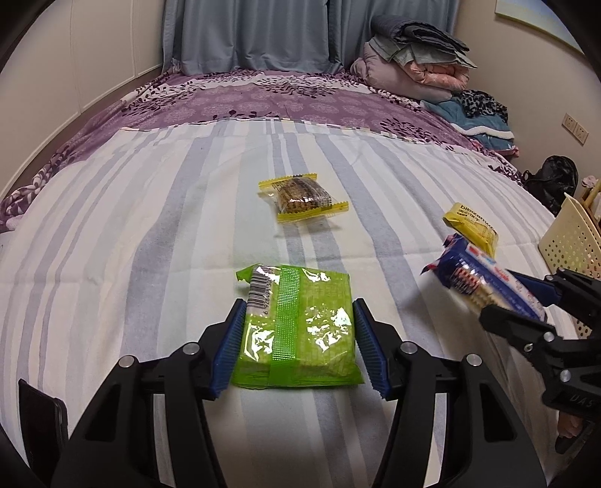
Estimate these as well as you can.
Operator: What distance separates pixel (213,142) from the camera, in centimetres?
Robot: Around 30.5 cm.
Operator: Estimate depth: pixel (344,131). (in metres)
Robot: About 0.520 m.
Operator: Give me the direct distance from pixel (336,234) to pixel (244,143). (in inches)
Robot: Around 8.3 in.
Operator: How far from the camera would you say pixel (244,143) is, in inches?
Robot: Roughly 12.0 in.
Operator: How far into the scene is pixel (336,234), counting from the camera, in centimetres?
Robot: About 18.8 cm from the camera.
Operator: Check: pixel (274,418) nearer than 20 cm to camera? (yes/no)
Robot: Yes
